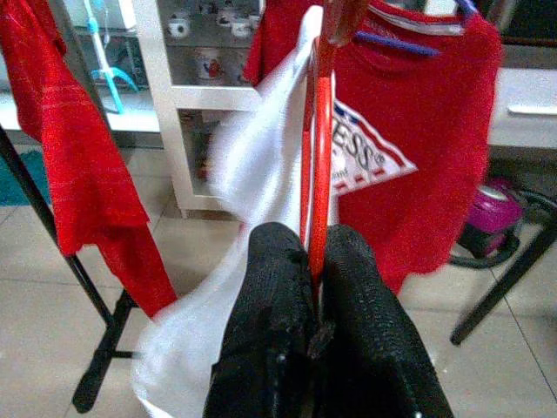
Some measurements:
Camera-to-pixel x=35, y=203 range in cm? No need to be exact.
The distance between the lens and pixel x=35, y=203 is 62 cm.
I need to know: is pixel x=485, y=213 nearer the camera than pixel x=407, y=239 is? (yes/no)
No
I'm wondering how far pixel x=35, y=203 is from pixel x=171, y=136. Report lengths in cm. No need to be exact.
As the crow flies, pixel x=171, y=136 to pixel x=35, y=203 is 49 cm.
